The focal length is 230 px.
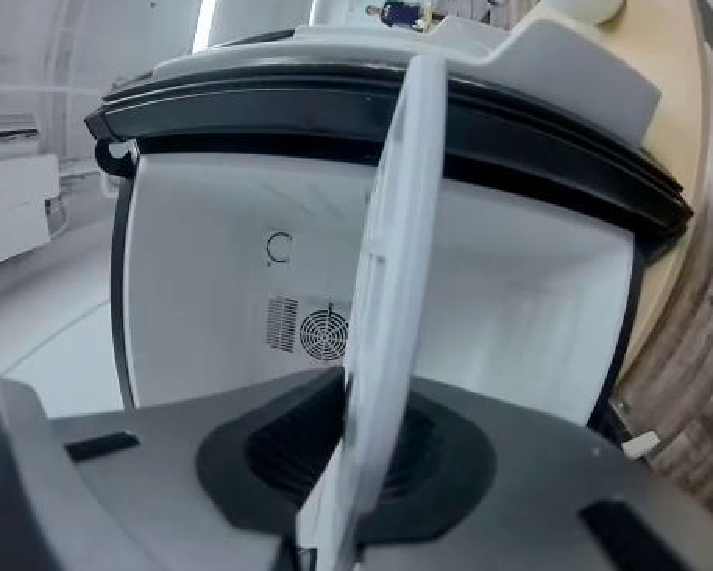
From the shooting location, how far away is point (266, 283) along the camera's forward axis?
232mm

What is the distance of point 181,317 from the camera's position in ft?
0.695

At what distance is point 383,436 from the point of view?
0.218 ft

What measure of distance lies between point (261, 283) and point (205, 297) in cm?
6.2

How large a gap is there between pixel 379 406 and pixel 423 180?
64 millimetres

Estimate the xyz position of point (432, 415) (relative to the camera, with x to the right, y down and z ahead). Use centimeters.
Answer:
(2.4, 4.1, 6.8)

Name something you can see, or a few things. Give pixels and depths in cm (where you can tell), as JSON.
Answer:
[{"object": "grille", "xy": [311, 328]}, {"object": "shelf", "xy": [395, 275], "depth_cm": 6.0}]

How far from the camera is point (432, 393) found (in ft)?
0.266

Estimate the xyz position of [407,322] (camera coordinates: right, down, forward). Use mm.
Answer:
(13, 10, 61)

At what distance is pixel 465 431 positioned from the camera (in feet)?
0.200

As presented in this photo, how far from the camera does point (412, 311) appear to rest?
0.199 feet

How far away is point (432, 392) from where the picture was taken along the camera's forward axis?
0.269 ft

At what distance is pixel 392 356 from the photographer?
62mm
